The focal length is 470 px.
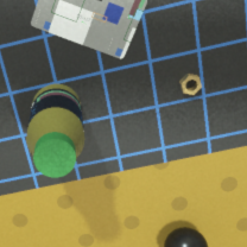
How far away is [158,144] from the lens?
0.458 meters

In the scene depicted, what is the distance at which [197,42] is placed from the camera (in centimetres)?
42.8

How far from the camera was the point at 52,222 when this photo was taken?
18.69 inches

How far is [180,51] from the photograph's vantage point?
1.409 ft

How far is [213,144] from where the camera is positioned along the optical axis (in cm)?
46.4

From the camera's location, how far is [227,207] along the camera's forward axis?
19.33 inches

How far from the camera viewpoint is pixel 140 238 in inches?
19.41

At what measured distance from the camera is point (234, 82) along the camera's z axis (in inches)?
17.53

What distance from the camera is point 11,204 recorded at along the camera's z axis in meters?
0.462
